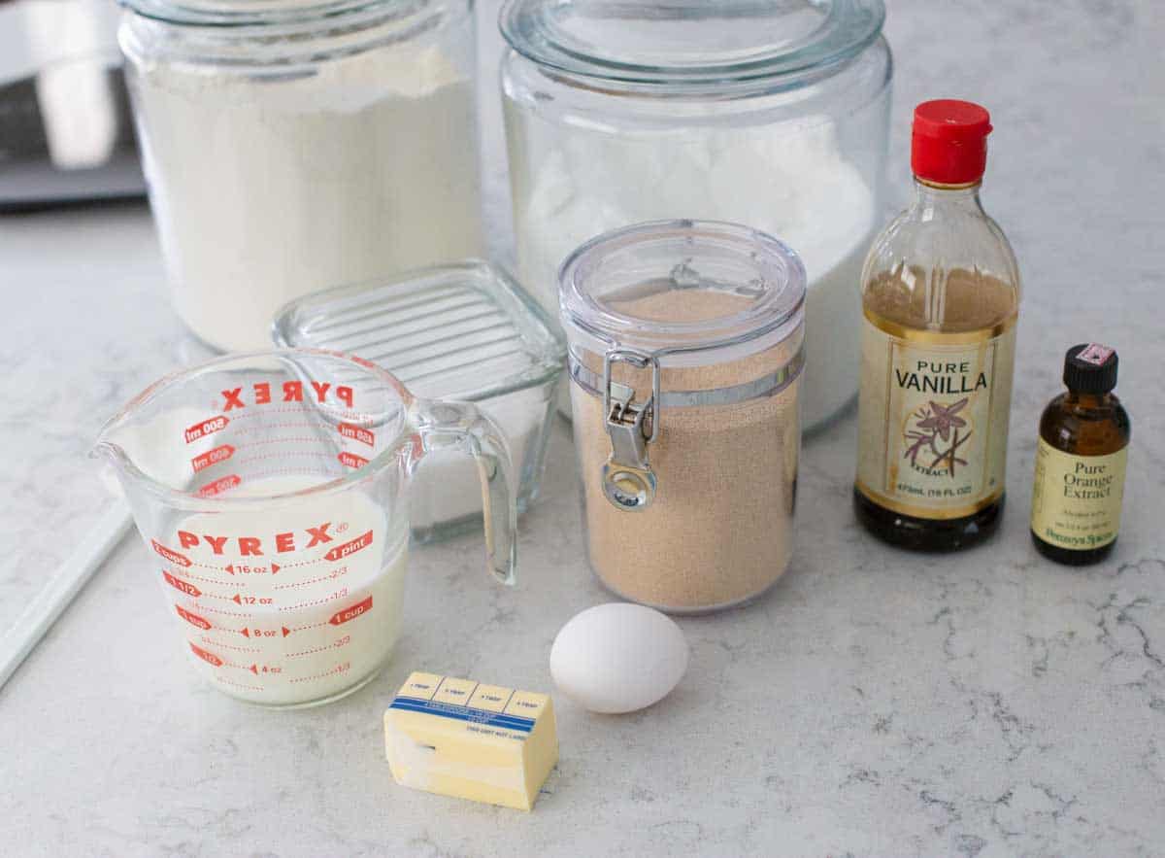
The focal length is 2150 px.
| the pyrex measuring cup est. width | 14.4 centimeters |
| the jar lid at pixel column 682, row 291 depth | 94.2 centimeters |
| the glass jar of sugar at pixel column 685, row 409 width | 9.5 centimeters |
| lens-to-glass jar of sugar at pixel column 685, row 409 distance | 88.7 centimeters |
